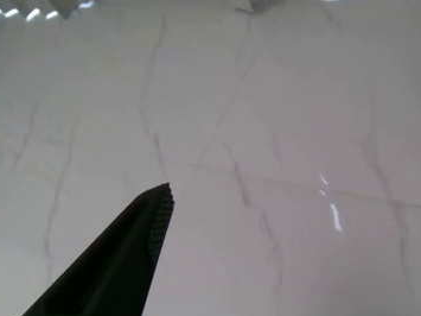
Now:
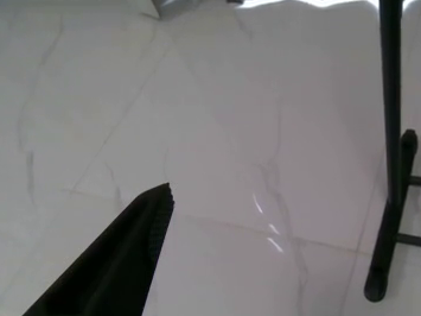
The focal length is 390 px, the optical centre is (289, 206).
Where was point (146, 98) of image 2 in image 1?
[249, 85]
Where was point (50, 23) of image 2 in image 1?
[153, 20]
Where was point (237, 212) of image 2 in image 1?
[342, 181]
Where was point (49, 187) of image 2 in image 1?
[176, 162]
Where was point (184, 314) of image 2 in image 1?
[305, 262]
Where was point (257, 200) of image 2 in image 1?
[359, 171]
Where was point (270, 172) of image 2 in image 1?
[368, 148]
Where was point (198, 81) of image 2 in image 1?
[295, 69]
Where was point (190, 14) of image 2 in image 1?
[280, 8]
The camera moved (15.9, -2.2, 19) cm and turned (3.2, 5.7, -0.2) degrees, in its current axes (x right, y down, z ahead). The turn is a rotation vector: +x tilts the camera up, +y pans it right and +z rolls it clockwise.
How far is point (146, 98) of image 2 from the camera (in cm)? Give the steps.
In image 1: (249, 85)
Lens distortion: small
Corrected for the turn = (249, 85) rotated by (-3.2, -5.7, 0.2) degrees = (211, 107)
Parallax in x = 211 − 146 = 65 px
Pixels from centre = 211 − 289 = -78 px
Depth = (focal length × move right − pixels from centre × move ahead) ÷ parallax = (390 × 15.9 − (-78) × 19) ÷ 65 = (6201 − (-1482)) ÷ 65 = 7683 ÷ 65 = 118.2 cm
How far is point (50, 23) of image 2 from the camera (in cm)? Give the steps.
In image 1: (153, 20)
Lens distortion: small
Corrected for the turn = (153, 20) rotated by (-3.2, -5.7, 0.2) degrees = (113, 39)
Parallax in x = 113 − 50 = 63 px
Pixels from centre = 113 − 289 = -176 px
Depth = (focal length × move right − pixels from centre × move ahead) ÷ parallax = (390 × 15.9 − (-176) × 19) ÷ 63 = (6201 − (-3344)) ÷ 63 = 9545 ÷ 63 = 151.5 cm
